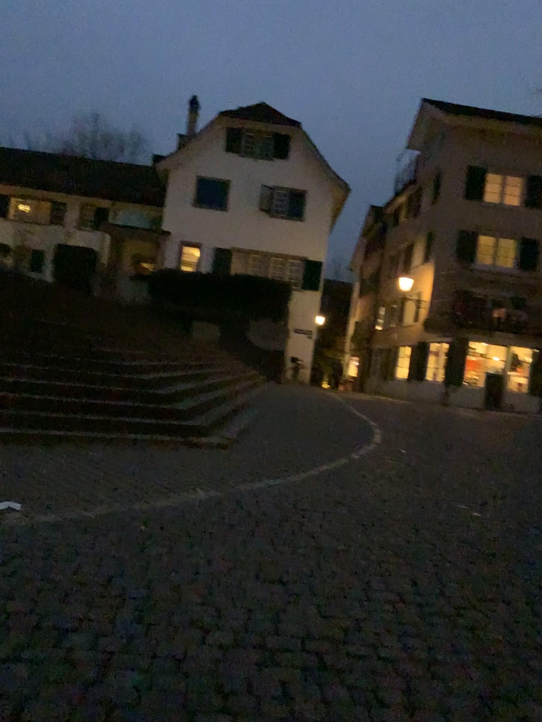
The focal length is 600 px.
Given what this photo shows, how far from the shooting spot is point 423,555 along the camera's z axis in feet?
13.6

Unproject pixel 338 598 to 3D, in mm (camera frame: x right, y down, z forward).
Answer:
(374, 1332, 3260)

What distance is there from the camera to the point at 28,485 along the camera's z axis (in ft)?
15.8

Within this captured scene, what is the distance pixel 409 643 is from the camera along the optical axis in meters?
2.81

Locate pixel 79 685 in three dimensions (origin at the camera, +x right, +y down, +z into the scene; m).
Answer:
(-0.69, 1.20, 2.17)

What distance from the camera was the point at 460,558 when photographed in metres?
4.17

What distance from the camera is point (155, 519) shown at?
439cm

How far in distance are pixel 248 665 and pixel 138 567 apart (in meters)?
1.16

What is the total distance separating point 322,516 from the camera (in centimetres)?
490

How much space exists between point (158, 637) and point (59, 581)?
763mm

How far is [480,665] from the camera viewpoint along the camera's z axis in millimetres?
2666

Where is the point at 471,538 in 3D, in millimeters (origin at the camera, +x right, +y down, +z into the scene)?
(1561, 1440, 4648)

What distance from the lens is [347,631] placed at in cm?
287

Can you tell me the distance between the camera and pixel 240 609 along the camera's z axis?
297 cm
